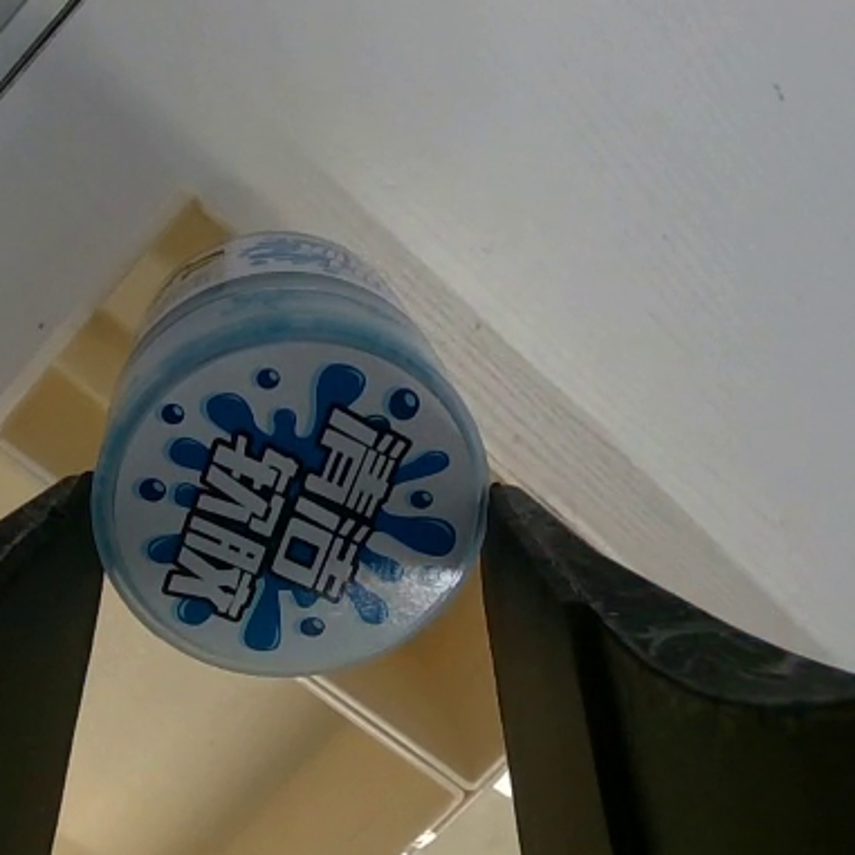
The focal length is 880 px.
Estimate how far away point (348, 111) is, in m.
0.262
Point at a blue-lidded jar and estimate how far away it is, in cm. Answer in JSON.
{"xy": [290, 483], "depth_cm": 13.7}
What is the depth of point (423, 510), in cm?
14.1
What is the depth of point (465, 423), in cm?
13.7
